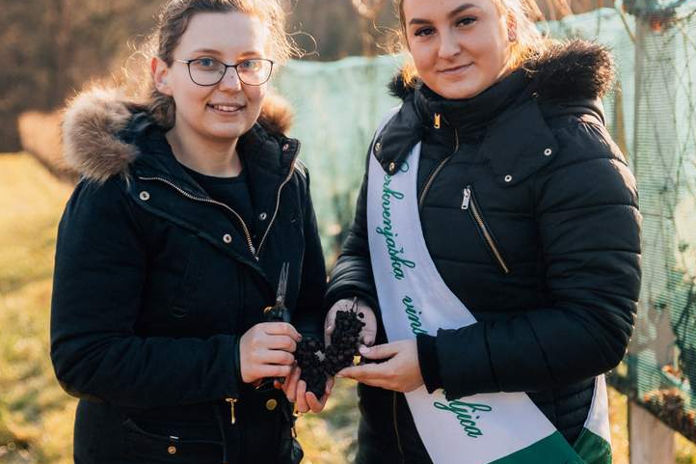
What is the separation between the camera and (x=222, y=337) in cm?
197

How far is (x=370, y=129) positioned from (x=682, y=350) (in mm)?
4673

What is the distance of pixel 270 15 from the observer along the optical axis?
2.36 meters

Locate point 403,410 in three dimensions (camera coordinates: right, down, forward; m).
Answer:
(0.13, 0.43, 2.09)

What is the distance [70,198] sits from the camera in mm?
2026

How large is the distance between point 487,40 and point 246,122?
61 cm

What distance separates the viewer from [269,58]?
2207 mm

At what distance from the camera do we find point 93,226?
6.22ft

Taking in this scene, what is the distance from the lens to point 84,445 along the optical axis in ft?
6.76

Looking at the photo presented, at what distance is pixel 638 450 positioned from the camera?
338cm

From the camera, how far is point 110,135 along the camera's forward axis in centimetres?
200

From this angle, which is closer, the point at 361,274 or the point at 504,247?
the point at 504,247

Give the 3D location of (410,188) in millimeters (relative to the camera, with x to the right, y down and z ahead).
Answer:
(151, -105, 2103)

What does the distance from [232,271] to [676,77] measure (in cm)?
174

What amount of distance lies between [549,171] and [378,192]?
50cm

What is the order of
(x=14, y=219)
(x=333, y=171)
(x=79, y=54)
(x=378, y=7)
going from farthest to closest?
(x=79, y=54) > (x=14, y=219) > (x=333, y=171) > (x=378, y=7)

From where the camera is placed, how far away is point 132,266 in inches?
75.8

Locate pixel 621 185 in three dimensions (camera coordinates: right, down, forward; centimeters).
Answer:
(58, -10, 182)

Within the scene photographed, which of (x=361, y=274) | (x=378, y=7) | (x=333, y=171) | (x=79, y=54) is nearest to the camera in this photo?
(x=361, y=274)

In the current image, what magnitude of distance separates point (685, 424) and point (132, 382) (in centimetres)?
195

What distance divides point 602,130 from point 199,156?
961 mm

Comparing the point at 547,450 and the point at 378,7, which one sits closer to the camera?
the point at 547,450

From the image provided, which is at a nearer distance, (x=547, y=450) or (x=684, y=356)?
(x=547, y=450)
